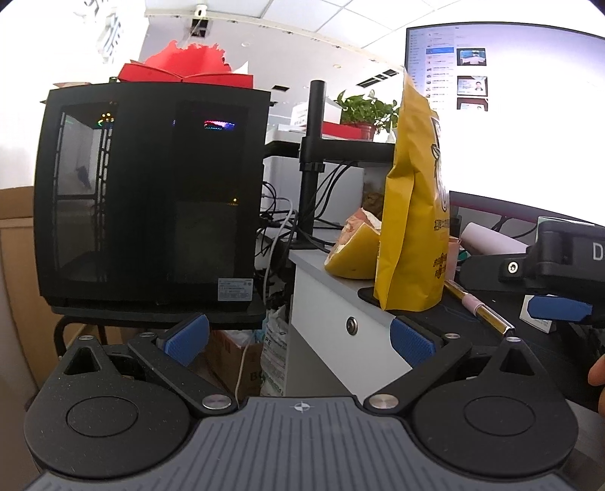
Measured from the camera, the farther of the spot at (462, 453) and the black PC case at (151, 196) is the black PC case at (151, 196).
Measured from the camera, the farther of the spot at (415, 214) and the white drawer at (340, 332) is the white drawer at (340, 332).
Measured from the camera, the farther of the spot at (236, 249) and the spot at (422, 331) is the spot at (236, 249).
